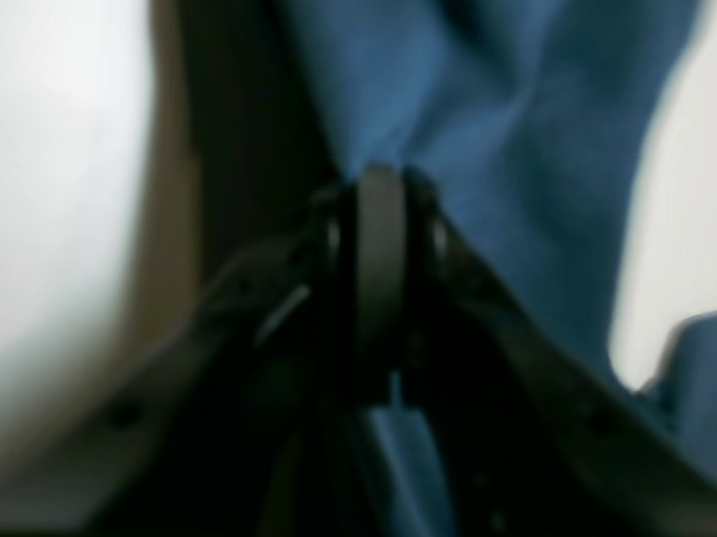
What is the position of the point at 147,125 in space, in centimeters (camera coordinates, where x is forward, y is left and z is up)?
(15.0, 5.6, 3.8)

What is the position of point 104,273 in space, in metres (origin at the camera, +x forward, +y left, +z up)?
(0.144, 0.064, -0.001)

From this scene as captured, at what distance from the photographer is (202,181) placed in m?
0.156

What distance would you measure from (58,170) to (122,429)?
0.100m

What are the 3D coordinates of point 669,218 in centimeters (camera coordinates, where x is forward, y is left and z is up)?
(29.0, -15.9, 2.6)

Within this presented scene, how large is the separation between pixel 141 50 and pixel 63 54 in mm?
19

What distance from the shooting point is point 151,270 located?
150 millimetres

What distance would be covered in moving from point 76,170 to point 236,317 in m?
0.086

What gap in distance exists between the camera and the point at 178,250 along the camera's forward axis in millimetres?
154

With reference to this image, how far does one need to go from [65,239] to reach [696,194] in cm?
30.7

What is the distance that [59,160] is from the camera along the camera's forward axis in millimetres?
139

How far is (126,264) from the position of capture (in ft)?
0.481

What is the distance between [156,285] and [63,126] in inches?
1.81

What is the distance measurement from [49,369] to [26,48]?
77 mm

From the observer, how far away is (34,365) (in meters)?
0.135

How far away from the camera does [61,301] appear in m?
0.138

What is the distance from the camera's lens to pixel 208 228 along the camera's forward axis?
0.514 feet

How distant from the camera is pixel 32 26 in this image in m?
0.135
